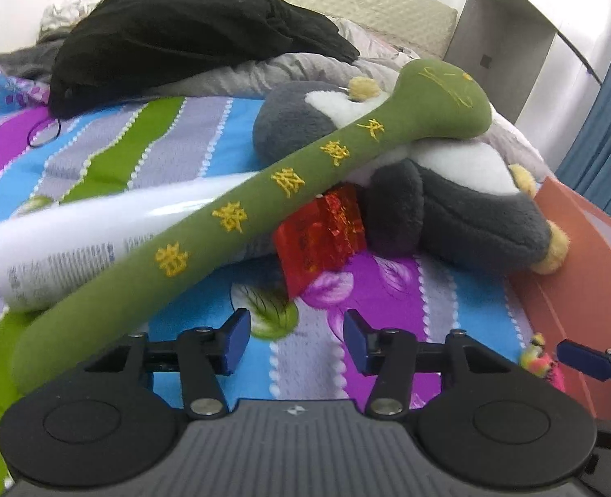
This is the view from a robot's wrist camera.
Query: Check which of the green plush stick seen at (200,241) and the point at (156,142) is farther from the camera.
Result: point at (156,142)
Query: Which of the point at (428,355) and the white bottle seen at (74,249) is at the front, depth-wise?
Result: point at (428,355)
Query: Assess if the point at (379,454) is at a larger distance from the camera than the point at (364,133).
Result: No
Query: Depth to the point at (343,484), please. Measure in cm. Digits only.
Result: 4.0
